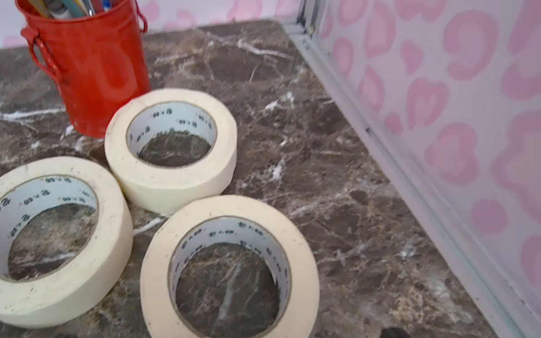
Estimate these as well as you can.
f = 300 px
In this image, the depth of the spot at pixel (310, 305) is roughly 19.1 cm.
When the red cup at (104, 68) and the spot at pixel (369, 67) are compared by distance to the camera, the closer is the red cup at (104, 68).
Between the spot at pixel (229, 153) and the red cup at (104, 68), the distance is 12.6 cm.
Given the spot at pixel (213, 310) and the spot at pixel (466, 287), the farther one from the lens is the spot at pixel (466, 287).
The image puts the spot at pixel (351, 294) at a depth of 23.8 cm.
Looking through the camera, the spot at pixel (243, 100) is about 35.4 cm away.
